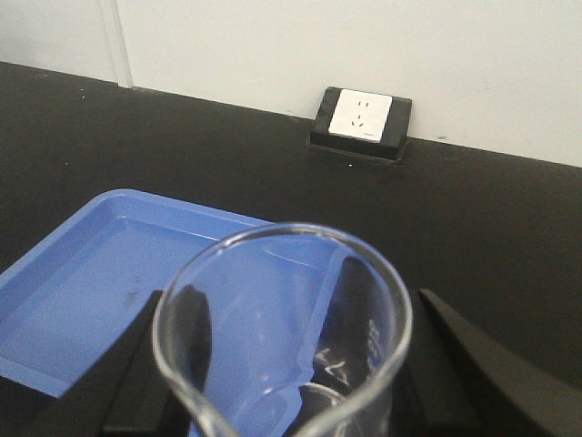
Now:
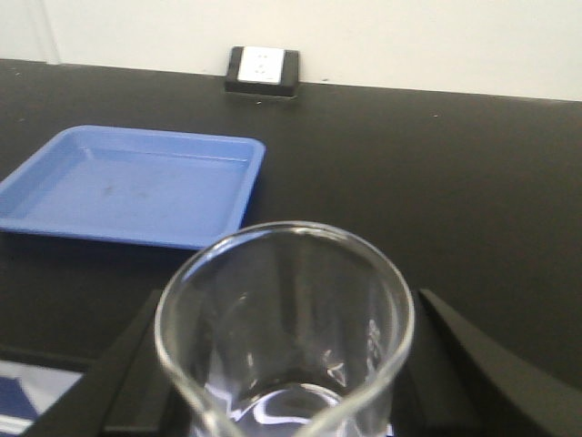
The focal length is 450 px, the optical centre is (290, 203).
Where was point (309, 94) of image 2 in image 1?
[419, 157]
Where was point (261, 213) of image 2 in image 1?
hidden
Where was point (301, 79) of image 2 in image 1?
[410, 135]
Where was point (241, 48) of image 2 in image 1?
[337, 91]
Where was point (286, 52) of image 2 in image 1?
[395, 100]
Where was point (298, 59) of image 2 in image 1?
[409, 110]
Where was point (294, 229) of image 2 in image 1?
moved
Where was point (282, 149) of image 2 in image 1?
hidden
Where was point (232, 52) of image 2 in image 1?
[325, 94]
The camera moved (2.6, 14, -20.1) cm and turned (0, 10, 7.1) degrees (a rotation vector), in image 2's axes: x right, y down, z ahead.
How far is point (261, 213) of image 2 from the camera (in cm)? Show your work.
In image 1: hidden, so can't triangulate
Depth: about 60.2 cm
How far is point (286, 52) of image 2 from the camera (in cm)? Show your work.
In image 1: (395, 100)
Lens distortion: small
Without the rotation = (395, 100) rotated by (0, -10, -7.1) degrees = (302, 95)
Shift in y = 95 - 52 = 43 px
Pixels from centre = 95 - 203 = -108 px
Depth = (focal length * move down - pixels from centre * move ahead) / shift = (450 * 14 - (-108) * (-20.1)) / 43 = (6300 - 2170.8) / 43 = 4129.2 / 43 = 96.0 cm
